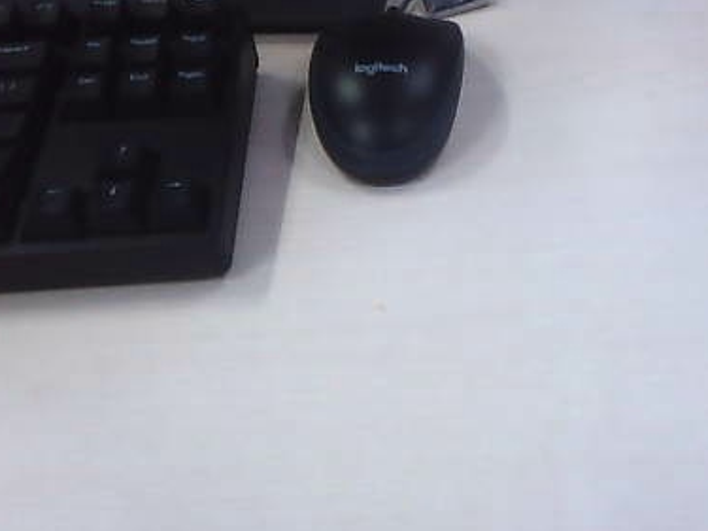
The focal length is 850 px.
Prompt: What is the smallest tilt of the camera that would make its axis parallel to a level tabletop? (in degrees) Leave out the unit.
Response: 44

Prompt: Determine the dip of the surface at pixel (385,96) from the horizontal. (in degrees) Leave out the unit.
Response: 26

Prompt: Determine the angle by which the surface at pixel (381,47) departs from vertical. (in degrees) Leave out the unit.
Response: 86

